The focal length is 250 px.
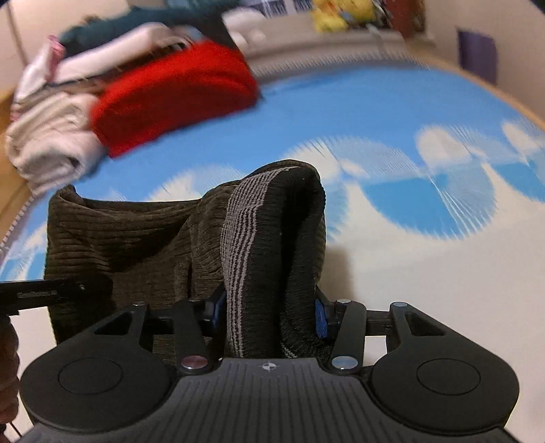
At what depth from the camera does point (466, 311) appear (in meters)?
0.218

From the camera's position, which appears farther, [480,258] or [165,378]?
[480,258]

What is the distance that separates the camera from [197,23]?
2.065 feet

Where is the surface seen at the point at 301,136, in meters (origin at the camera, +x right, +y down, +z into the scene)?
(0.068, -0.207, 0.542)

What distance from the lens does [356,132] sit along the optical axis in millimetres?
508

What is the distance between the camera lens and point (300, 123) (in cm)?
59.1

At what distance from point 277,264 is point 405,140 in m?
0.486

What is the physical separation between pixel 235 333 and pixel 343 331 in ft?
0.145

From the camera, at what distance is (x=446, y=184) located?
0.350 metres

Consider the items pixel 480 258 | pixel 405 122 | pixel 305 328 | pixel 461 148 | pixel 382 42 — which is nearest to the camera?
pixel 305 328

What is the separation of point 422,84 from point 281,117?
51.5cm

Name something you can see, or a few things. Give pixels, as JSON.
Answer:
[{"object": "striped waistband", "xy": [242, 245]}]

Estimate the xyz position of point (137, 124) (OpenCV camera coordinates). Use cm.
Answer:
(-43.5, -33.9, 69.6)

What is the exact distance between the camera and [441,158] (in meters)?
0.393

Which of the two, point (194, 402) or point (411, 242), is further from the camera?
point (411, 242)

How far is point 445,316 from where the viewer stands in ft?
0.737

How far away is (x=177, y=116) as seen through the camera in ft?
2.322

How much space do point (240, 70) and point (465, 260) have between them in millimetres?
738
